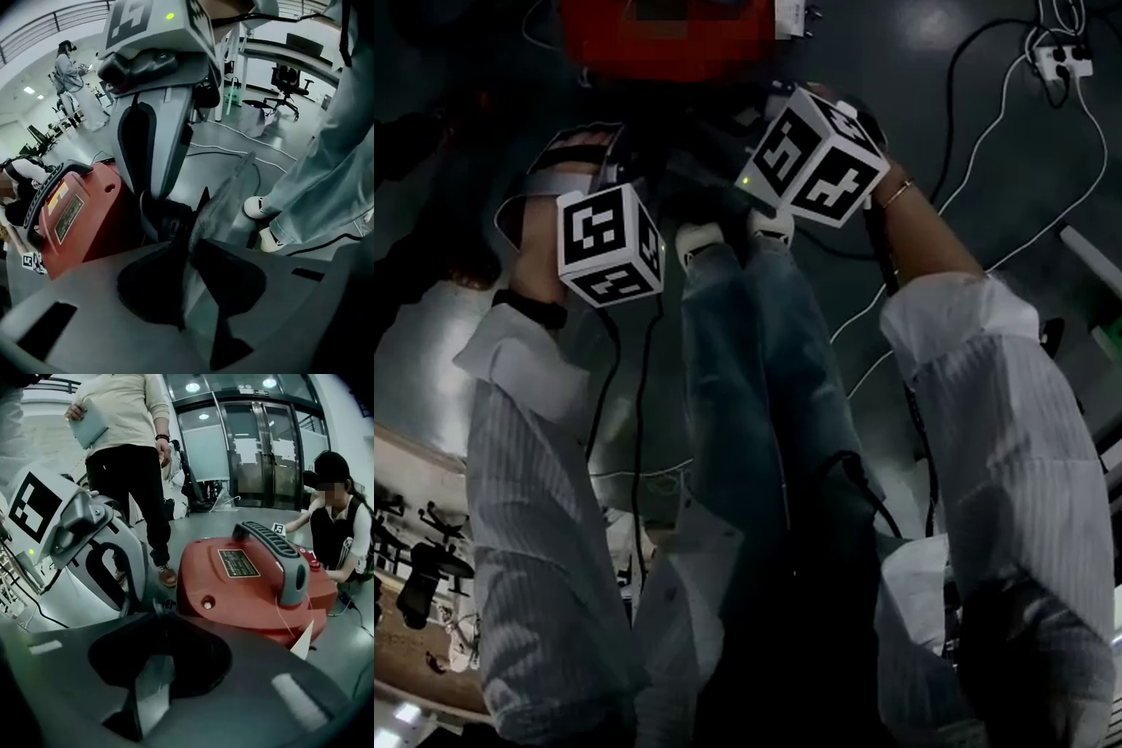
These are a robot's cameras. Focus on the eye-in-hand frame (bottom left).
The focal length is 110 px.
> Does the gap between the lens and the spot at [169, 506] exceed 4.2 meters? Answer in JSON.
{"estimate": false}
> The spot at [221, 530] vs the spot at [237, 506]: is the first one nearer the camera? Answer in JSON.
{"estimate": true}
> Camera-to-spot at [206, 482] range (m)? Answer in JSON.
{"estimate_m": 2.4}
